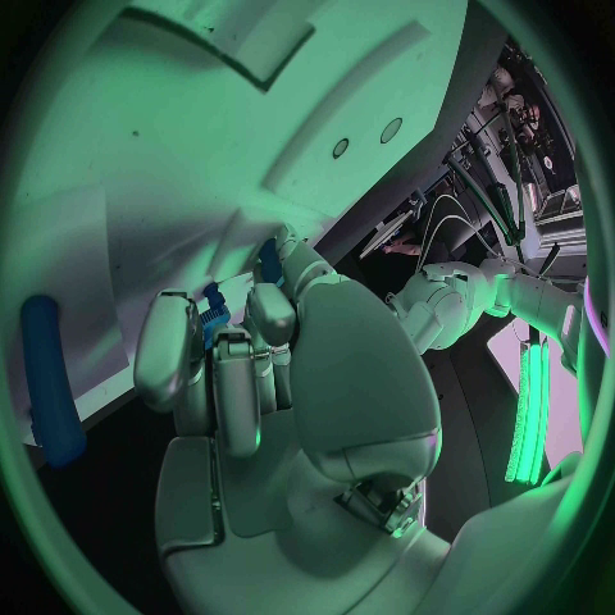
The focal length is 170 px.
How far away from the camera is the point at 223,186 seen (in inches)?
2.68

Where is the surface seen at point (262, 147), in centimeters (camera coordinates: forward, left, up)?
(6.5, 1.9, 5.8)

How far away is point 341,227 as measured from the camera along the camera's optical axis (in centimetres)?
26.4

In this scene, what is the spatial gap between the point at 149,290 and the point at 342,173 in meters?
0.144

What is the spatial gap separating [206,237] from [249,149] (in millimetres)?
46

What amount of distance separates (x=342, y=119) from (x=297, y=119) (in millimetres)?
23

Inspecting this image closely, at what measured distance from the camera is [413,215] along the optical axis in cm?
119.4

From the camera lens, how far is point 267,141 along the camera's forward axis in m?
0.064

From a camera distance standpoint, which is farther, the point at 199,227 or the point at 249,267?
the point at 249,267

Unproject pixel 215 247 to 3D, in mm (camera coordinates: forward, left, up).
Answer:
(100, 55, 30)

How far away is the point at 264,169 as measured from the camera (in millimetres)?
77

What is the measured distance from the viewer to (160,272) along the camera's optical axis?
7.5cm

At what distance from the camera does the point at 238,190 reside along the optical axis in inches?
3.03

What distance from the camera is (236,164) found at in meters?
0.063

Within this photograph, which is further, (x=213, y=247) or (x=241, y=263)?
(x=241, y=263)

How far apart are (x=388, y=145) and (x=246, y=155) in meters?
0.128
